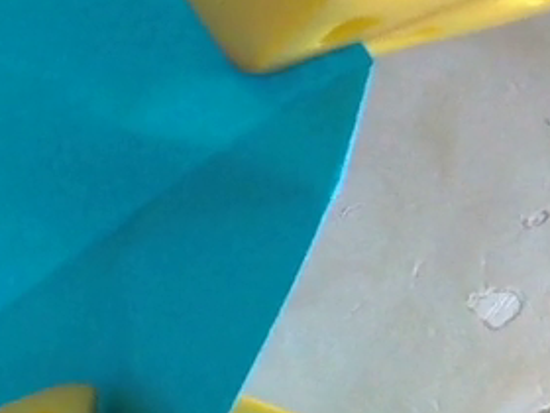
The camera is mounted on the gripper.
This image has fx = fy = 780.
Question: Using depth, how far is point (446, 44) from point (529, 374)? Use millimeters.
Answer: 57 millimetres

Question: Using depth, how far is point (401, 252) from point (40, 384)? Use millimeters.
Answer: 63 millimetres

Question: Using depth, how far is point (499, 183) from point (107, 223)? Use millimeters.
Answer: 67 millimetres

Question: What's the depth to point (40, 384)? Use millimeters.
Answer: I'd say 108 millimetres.

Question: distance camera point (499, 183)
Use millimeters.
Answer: It's roughly 139 millimetres from the lens.

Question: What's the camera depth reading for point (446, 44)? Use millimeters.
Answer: About 141 millimetres.

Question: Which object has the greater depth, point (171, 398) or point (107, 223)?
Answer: It would be point (107, 223).

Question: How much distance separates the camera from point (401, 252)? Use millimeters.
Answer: Point (401, 252) sits about 136 millimetres away.

